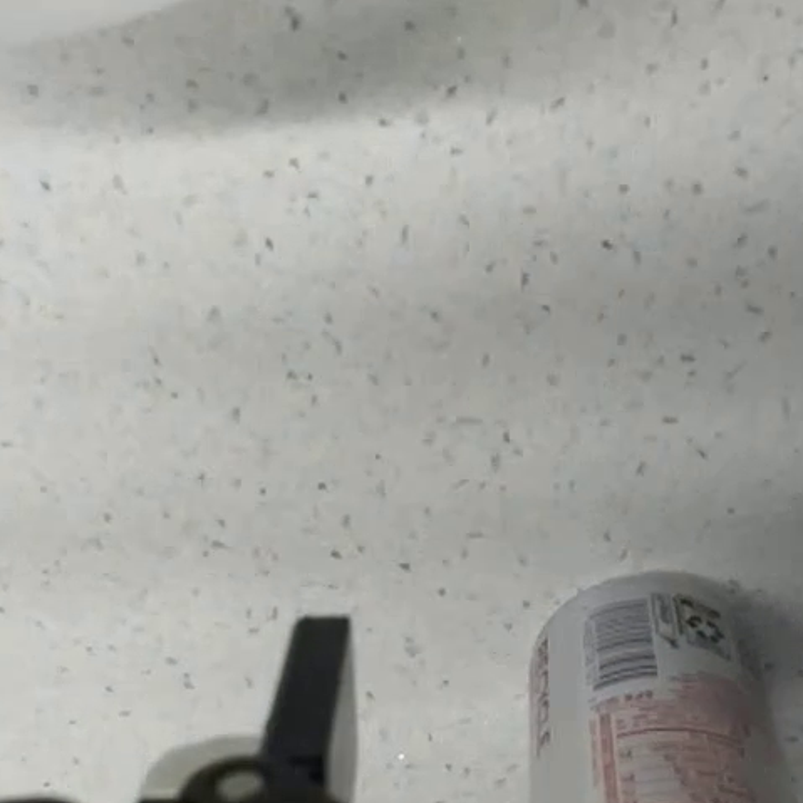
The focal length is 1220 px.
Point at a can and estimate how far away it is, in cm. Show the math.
Position in the image: (663, 750)
Edge pixels: (529, 756), (776, 743)
Apparent span = √((776 - 529)² + (756 - 743)²) = 247 px
True span ≈ 5.2 cm
Depth = focal length · true span / apparent span = 1220 · 5.2 / 247 = 25.7 cm
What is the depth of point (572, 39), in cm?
24.6
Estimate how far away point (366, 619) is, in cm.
31.4
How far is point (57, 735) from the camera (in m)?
0.34
